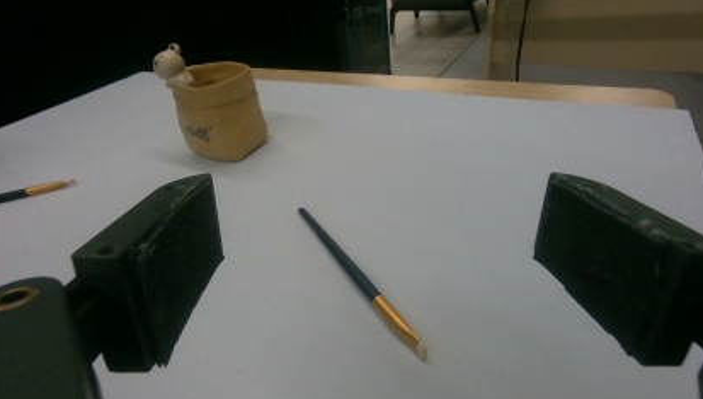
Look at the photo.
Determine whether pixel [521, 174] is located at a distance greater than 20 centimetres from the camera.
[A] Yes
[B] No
A
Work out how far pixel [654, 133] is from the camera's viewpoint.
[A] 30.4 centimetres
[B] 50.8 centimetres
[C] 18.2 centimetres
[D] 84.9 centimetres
A
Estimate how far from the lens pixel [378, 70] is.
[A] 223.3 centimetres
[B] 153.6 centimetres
A
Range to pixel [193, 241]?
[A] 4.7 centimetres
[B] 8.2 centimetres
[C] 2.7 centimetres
B
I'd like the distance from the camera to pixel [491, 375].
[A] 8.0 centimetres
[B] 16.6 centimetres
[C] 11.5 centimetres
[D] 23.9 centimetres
B
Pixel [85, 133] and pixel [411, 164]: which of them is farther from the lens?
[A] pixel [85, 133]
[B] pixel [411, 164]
A
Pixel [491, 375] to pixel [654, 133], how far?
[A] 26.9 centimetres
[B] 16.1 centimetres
A
